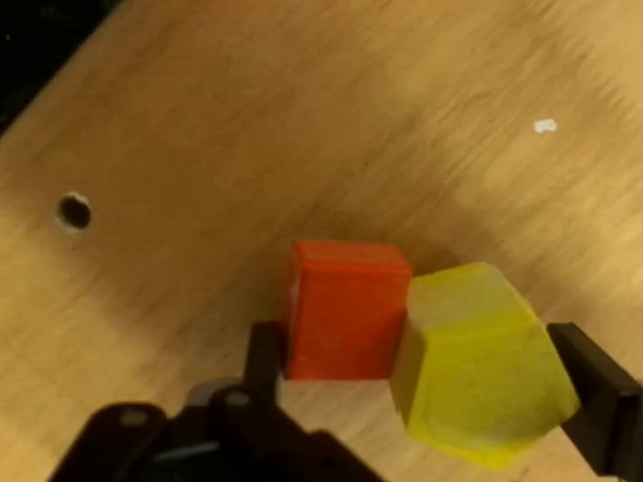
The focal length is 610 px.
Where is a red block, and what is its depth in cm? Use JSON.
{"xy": [349, 320], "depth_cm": 14.7}
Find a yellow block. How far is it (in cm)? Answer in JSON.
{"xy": [483, 368], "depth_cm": 13.6}
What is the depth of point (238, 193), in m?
0.16
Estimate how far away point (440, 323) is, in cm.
14.0
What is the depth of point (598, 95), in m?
0.17
